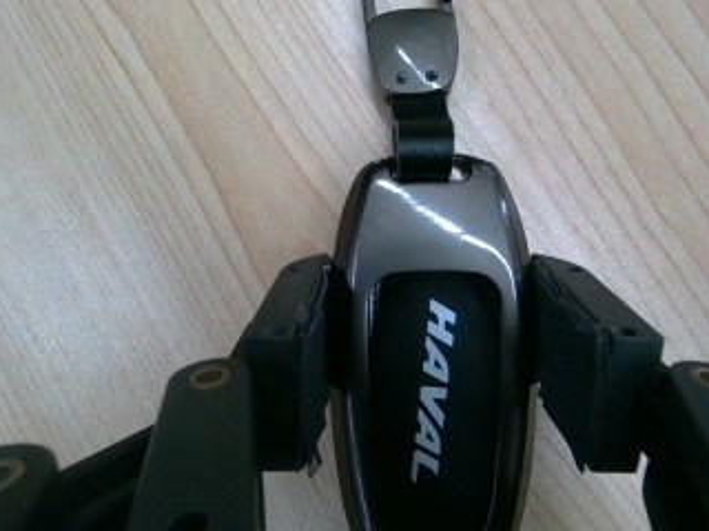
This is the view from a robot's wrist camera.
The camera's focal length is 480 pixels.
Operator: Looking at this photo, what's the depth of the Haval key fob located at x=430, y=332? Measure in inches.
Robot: 3.3 inches.
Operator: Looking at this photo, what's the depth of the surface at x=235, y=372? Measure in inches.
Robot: 2.7 inches.
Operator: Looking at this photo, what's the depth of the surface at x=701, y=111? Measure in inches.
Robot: 4.3 inches.
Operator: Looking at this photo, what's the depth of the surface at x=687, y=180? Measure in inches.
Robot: 4.3 inches.
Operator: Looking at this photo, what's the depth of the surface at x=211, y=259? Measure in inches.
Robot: 4.5 inches.
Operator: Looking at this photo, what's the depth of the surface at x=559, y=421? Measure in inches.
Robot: 3.1 inches.
